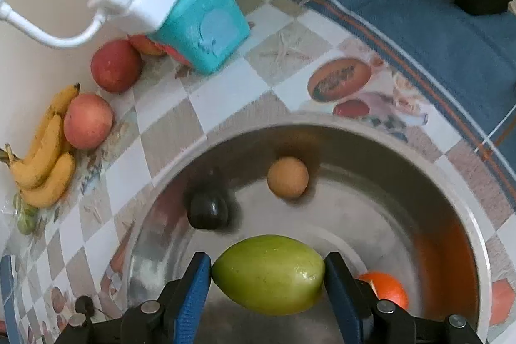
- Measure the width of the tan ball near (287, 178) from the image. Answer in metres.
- 0.026 m.
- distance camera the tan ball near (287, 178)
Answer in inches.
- 5.9 in.
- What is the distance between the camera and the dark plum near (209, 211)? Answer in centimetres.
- 16.5 cm.
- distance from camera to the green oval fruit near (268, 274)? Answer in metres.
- 0.104 m.
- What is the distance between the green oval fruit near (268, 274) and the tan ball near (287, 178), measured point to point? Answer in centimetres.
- 6.4 cm.
